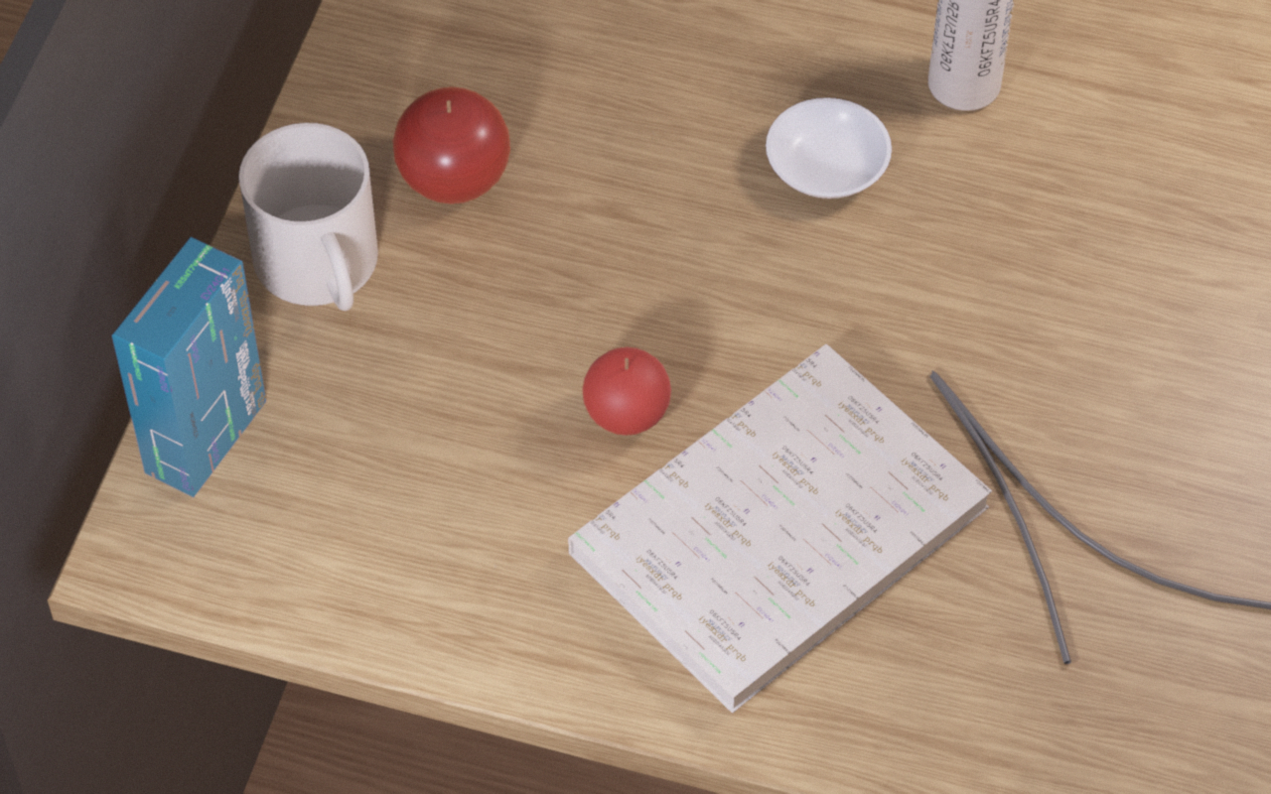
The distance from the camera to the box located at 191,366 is 2.01 m.
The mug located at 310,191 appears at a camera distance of 2.22 m.
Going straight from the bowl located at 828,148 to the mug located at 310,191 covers 0.37 m.
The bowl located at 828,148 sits 2.27 m from the camera.
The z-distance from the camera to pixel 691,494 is 2.08 m.
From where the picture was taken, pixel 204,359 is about 2.02 m away.
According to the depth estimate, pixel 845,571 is 2.05 m from the camera.
